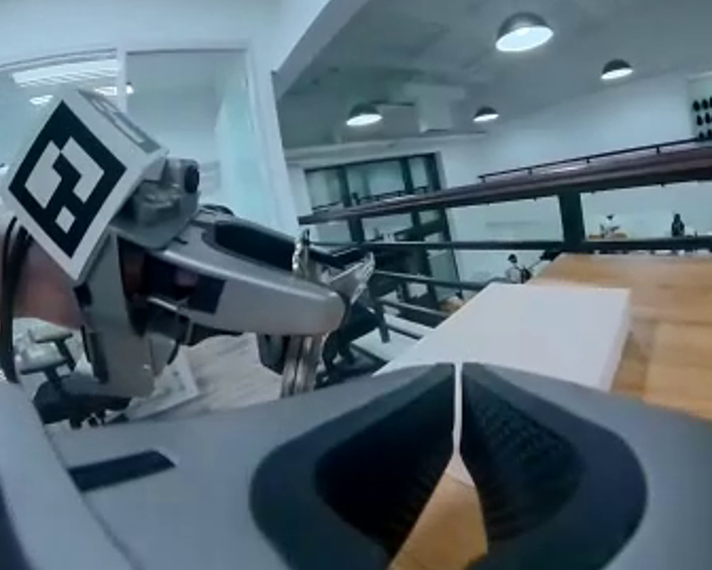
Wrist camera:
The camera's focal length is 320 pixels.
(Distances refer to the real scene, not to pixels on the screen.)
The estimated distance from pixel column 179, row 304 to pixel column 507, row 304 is 16.7 inches.
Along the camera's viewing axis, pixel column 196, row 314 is 6.4 inches out.
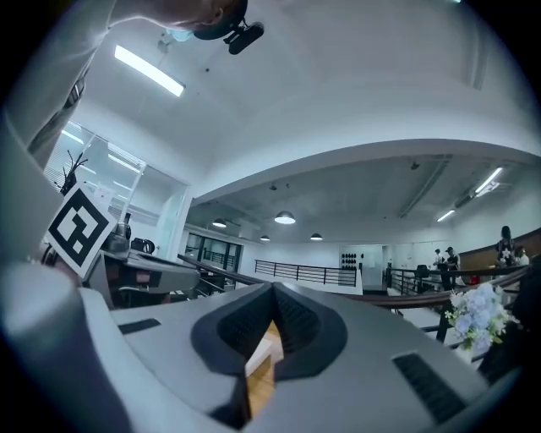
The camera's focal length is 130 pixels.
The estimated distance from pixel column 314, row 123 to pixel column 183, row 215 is 102.4 inches.
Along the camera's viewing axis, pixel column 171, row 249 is 75.9 inches out.
